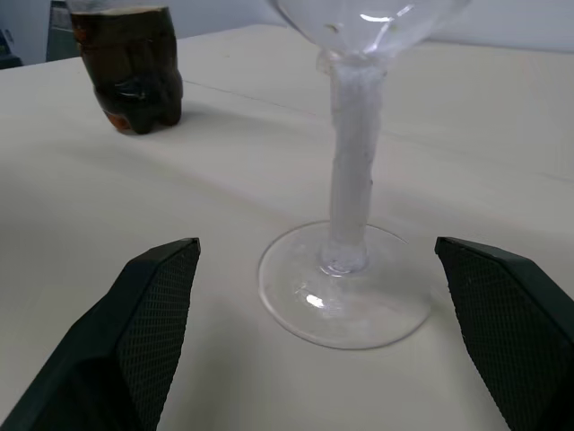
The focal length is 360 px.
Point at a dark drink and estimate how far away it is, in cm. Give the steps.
Location: (128, 48)
Edge pixels: (89, 75), (176, 63)
Span in pixels = sqrt((176 - 89)^2 + (75 - 63)^2) = 88 px
Physical span: about 6.5 cm
Depth = focal length * physical span / span in pixels = 360 * 6.5 / 88 = 26.6 cm
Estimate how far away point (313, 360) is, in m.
0.119
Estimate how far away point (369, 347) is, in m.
0.122
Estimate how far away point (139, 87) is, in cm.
26.8
